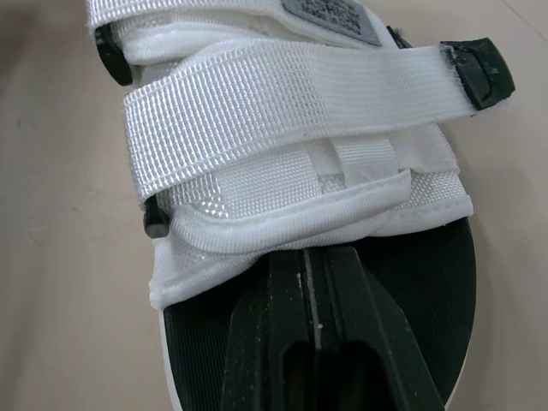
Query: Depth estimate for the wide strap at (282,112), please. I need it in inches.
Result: 2.9
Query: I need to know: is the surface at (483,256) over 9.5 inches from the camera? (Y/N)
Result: N
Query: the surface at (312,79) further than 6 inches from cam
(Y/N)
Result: N
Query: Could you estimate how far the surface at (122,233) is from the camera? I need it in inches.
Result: 5.1
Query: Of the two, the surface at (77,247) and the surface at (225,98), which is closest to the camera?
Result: surface at (225,98)
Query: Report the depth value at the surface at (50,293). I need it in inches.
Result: 4.6
